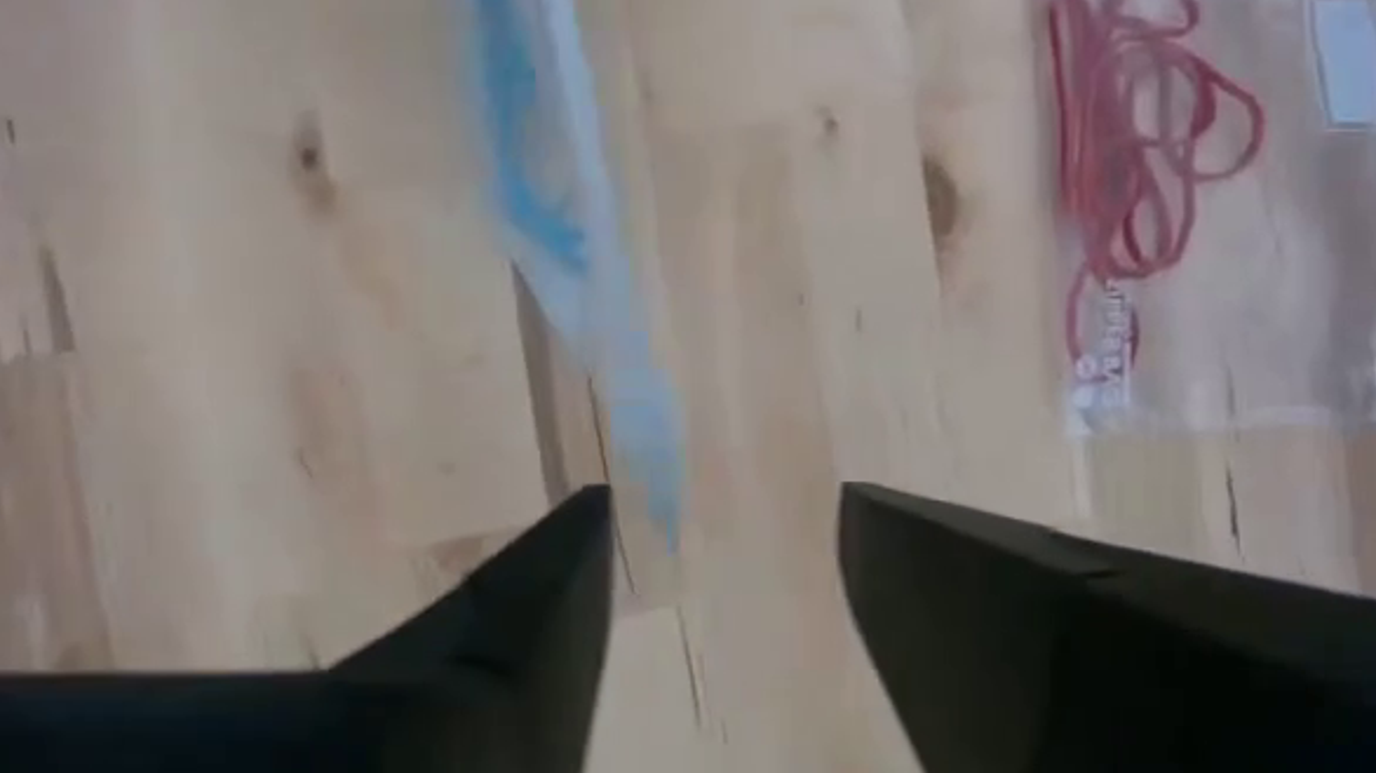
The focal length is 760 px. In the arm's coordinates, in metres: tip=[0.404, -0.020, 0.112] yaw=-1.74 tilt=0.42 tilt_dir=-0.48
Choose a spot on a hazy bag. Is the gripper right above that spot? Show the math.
Hazy bag: at (1219, 52)
Where the gripper would land: (632, 463)
Error right in the picture ≈ 0.200 m
Error up in the picture ≈ 0.139 m
Picture right, in the arm's axes = (cos(yaw), sin(yaw)) = (cos(-1.74), sin(-1.74)) = (-0.168, -0.986)
Picture up, in the arm's axes = (-sin(yaw), cos(yaw)) = (0.986, -0.168)
Move = error right · picture right + error up · picture up = 0.200 · (-0.168, -0.986) + 0.139 · (0.986, -0.168) = (0.103, -0.221) m
Goal = tip + move = (0.404, -0.020) + (0.103, -0.221) = (0.507, -0.241) m
Length of the move = √(0.103² + (-0.221)²) = 0.244 m
Lined up (within 0.02 m)? 0.244 ≥ 0.02, so no
